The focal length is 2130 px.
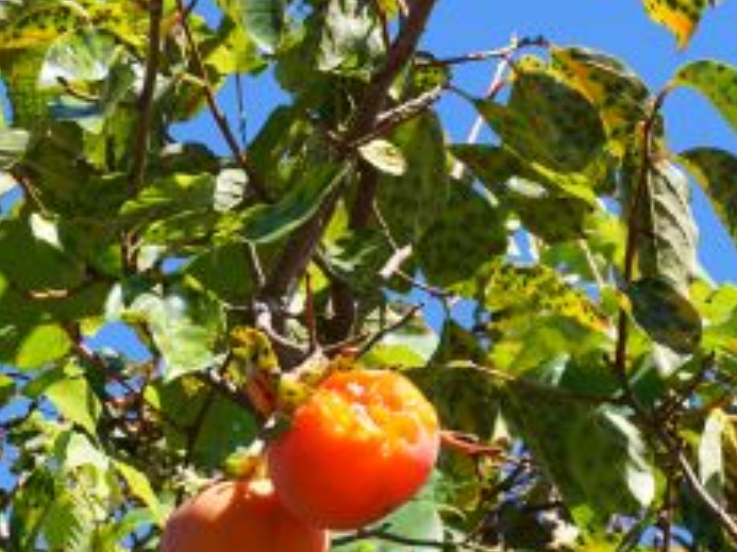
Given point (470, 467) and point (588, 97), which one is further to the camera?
point (470, 467)

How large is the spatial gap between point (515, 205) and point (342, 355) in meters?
0.40

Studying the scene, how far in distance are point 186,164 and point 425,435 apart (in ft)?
1.70

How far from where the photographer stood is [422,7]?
1753 millimetres

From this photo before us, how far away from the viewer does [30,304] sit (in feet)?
6.47

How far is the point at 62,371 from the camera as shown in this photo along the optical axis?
6.41ft

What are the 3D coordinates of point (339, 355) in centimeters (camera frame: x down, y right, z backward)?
(6, -2, -166)

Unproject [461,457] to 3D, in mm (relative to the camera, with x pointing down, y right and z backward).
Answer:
(184, 93, -2201)

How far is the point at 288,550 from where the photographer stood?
5.40 feet

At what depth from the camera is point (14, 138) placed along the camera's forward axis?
5.86 feet

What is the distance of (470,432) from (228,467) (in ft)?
1.39

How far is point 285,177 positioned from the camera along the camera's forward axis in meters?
1.96

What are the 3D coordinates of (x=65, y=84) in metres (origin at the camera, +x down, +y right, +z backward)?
(-0.18, -0.29, -2.01)

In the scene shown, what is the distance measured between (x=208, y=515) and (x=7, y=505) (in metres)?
0.71

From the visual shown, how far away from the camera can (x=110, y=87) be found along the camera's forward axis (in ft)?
6.11

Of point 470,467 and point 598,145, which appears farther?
point 470,467

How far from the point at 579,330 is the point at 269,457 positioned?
501mm

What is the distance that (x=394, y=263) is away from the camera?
1708 mm

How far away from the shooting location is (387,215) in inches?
76.0

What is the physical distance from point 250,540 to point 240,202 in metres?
0.39
